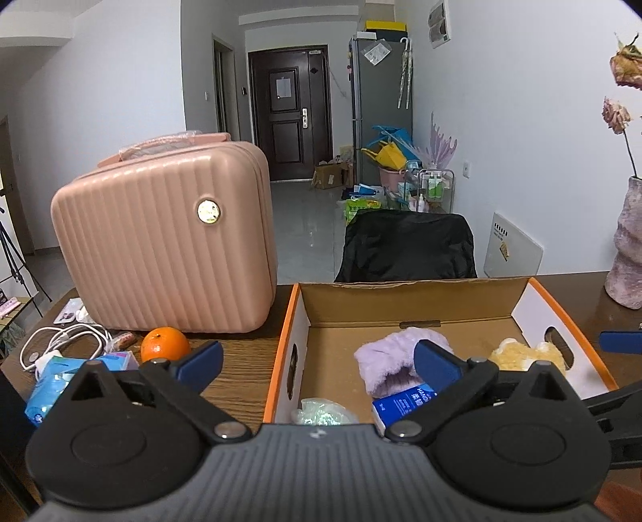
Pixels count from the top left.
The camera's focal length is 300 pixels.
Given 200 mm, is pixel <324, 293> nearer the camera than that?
No

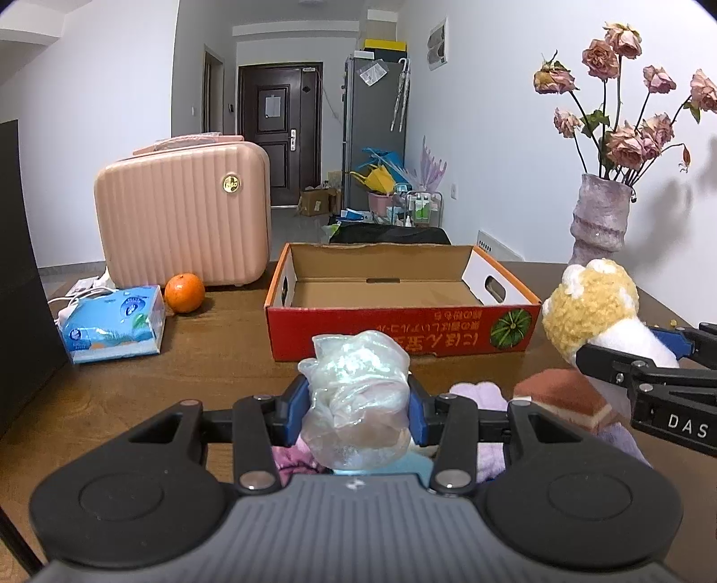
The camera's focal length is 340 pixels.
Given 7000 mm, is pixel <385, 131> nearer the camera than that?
Yes

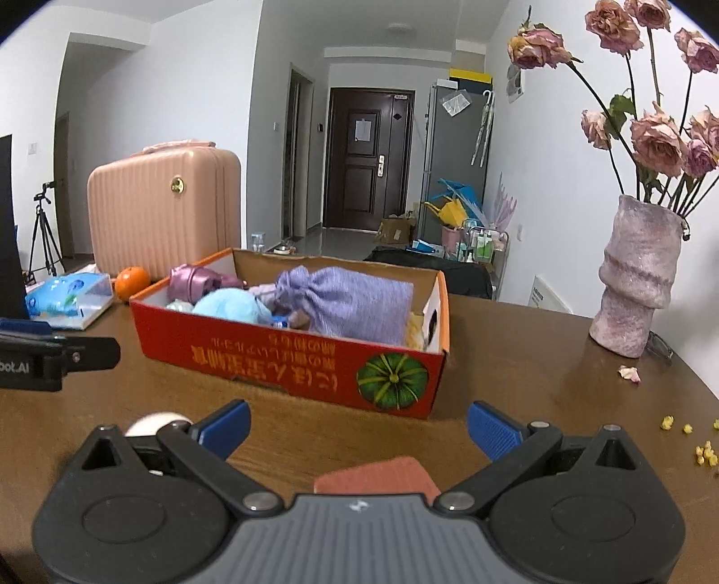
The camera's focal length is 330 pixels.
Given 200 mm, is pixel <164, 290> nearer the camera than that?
No

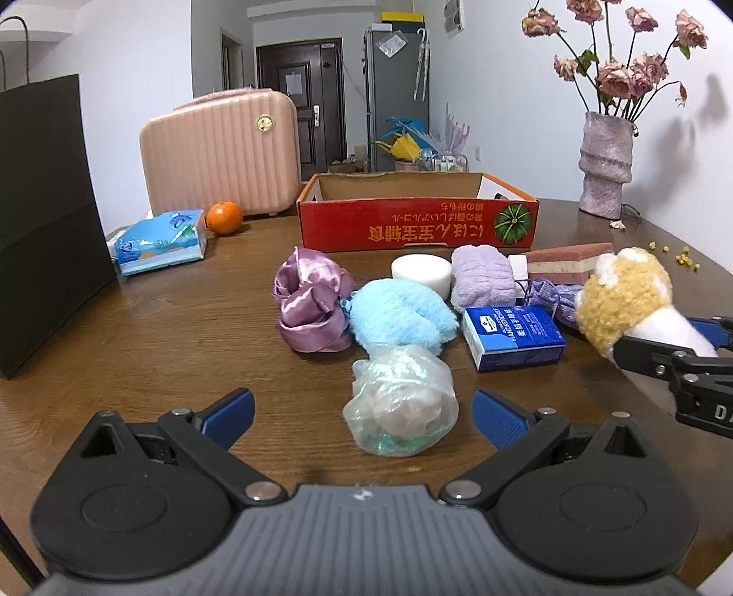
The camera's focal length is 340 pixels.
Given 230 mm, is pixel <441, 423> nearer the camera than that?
Yes

